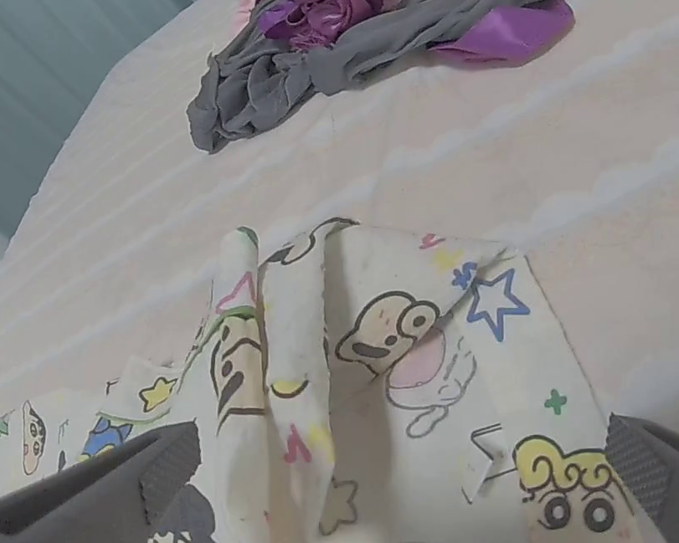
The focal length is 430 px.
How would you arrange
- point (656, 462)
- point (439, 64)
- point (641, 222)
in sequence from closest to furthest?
point (656, 462) < point (641, 222) < point (439, 64)

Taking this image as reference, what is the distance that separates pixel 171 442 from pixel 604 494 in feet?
0.380

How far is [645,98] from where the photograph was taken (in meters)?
0.162

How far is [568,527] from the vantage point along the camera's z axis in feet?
0.351

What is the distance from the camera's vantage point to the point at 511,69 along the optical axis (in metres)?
0.223

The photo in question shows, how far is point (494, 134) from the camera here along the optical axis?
8.02 inches

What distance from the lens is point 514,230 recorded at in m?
0.170

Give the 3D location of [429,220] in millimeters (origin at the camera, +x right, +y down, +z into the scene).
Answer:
(42, -23, 199)

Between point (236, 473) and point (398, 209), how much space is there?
0.464 feet

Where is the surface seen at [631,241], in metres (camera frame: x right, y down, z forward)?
(0.107, -0.009, 0.138)

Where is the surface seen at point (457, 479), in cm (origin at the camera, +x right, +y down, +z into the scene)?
(3.7, 6.9, 13.4)

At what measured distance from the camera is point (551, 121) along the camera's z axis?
0.188m

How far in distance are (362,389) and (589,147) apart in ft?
0.470

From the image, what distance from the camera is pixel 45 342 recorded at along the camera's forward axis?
0.363m

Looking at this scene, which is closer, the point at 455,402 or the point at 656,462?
the point at 656,462

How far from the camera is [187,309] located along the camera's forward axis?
0.869 feet

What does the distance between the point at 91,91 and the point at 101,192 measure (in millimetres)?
1404

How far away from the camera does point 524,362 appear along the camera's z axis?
141 mm

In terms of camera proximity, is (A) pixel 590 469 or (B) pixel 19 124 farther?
(B) pixel 19 124

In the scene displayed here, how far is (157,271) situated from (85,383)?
9.6cm

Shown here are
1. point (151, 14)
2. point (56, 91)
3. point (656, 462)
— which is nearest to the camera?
point (656, 462)

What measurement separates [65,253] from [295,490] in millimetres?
455

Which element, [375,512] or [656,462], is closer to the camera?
[656,462]
